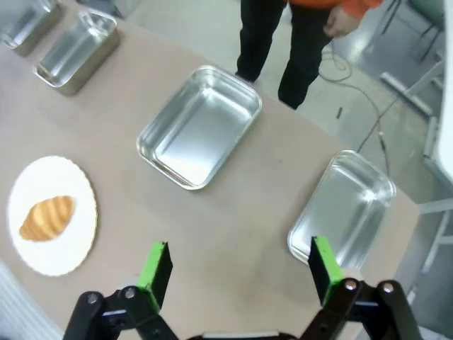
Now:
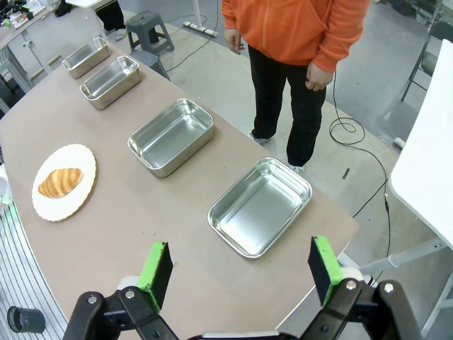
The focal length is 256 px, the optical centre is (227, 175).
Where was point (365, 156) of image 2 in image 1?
[355, 93]
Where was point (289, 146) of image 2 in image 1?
[283, 91]
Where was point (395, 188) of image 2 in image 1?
[443, 163]
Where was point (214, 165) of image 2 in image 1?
[265, 160]
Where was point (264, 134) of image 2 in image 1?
[250, 76]
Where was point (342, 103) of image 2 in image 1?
hidden
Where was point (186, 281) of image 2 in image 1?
[264, 316]
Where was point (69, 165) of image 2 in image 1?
[49, 190]
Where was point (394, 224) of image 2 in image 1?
[391, 163]
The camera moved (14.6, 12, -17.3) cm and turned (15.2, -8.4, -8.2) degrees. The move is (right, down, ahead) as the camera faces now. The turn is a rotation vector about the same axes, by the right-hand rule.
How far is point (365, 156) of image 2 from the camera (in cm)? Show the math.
Same point in image 1: (355, 93)
Lens distortion: too large to triangulate
Depth ≈ 158.1 cm
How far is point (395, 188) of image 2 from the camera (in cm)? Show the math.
Same point in image 1: (443, 163)
Lens distortion: too large to triangulate
Depth ≈ 51.3 cm
